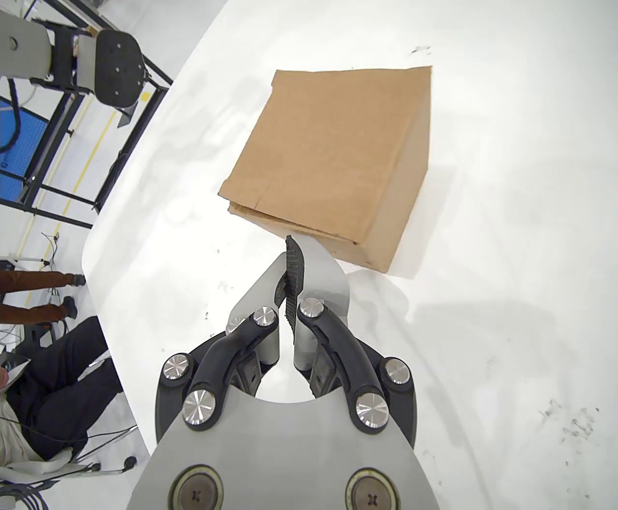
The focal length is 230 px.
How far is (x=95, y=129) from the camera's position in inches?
75.64

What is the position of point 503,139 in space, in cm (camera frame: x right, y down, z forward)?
(12.6, -7.4, 14.6)

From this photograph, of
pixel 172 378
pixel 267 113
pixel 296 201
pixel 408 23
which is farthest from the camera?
pixel 408 23

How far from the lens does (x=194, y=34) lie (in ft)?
5.195

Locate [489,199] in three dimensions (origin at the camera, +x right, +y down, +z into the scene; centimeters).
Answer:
(11.1, -3.4, 14.4)

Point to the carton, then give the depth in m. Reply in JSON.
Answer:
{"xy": [333, 159], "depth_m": 0.110}

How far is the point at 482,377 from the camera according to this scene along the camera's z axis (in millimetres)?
129

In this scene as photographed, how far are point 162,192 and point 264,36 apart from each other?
254mm

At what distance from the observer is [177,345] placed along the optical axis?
235 millimetres

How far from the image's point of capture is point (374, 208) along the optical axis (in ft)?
0.326

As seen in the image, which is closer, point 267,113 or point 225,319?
point 267,113

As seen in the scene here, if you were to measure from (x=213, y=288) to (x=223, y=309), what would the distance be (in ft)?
0.085

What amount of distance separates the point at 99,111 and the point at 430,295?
315.0 cm

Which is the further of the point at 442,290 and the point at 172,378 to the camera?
the point at 442,290

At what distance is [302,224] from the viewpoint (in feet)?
0.320

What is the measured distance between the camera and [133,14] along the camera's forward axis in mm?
2296

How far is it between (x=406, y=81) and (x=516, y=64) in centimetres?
12.4

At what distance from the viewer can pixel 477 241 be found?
0.469ft
